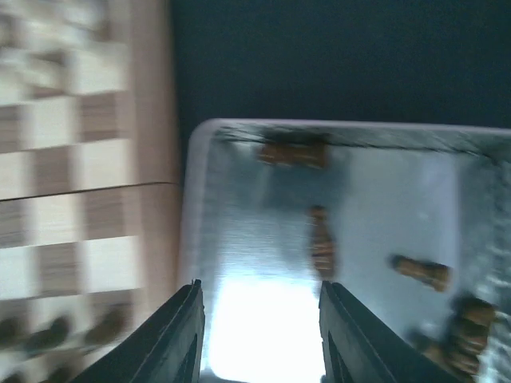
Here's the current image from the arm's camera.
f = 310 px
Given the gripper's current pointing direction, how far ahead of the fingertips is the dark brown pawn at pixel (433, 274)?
About 6.6 centimeters.
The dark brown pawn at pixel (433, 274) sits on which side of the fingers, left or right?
Right.
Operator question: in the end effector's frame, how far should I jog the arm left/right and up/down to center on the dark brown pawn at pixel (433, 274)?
Right: 9.7 centimeters and down: 4.5 centimeters.
